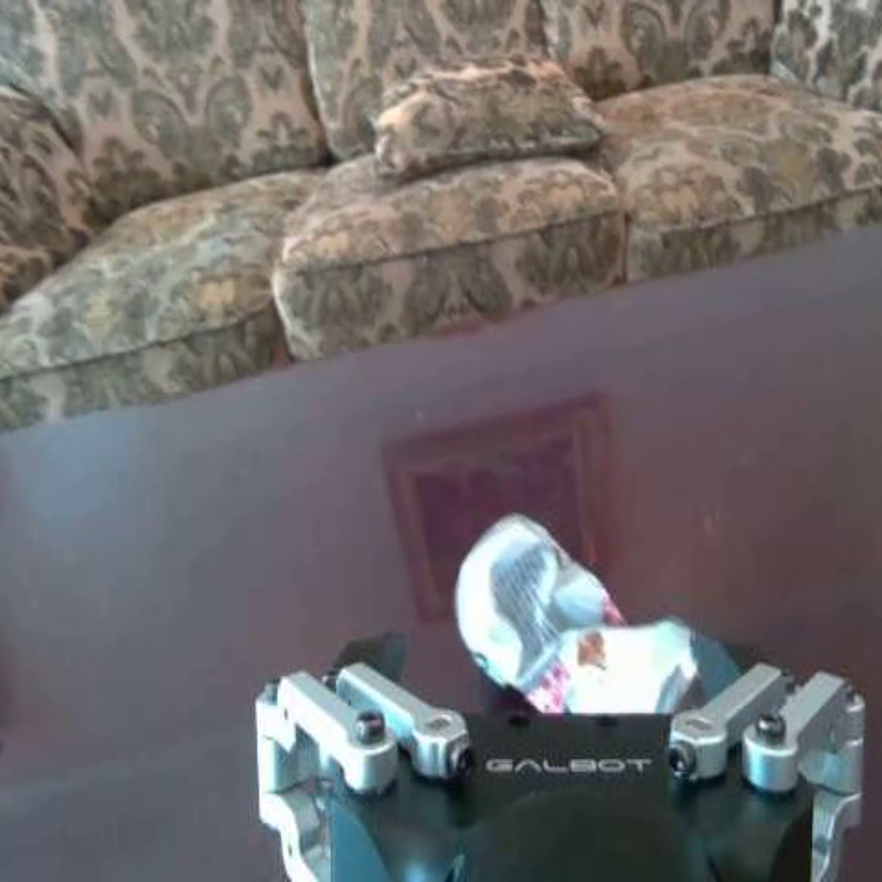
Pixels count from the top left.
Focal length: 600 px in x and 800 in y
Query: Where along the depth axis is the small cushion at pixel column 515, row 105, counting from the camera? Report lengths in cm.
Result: 106 centimetres.
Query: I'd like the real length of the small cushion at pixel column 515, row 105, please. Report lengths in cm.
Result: About 38 centimetres.
